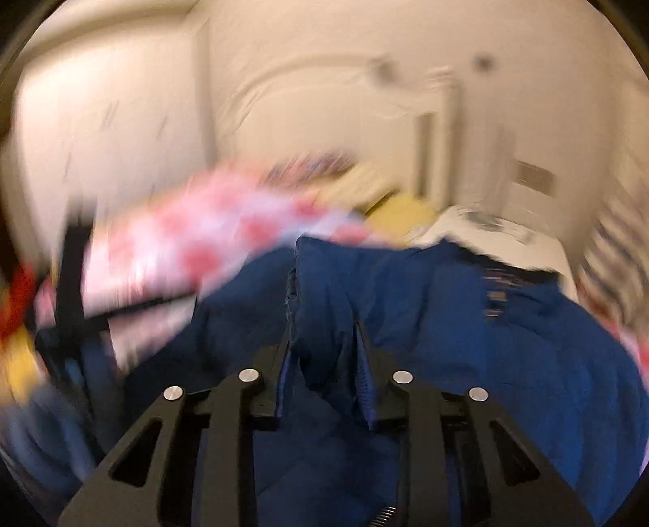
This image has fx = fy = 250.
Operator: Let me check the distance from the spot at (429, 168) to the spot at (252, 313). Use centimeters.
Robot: 92.7 cm.
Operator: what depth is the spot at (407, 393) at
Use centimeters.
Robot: 7.0 cm.
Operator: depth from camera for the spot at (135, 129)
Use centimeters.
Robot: 131.3 cm.
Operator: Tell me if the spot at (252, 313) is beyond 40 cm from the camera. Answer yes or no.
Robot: No.
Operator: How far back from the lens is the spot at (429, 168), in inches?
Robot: 35.0 in.
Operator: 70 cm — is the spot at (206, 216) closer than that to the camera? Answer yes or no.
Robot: Yes.
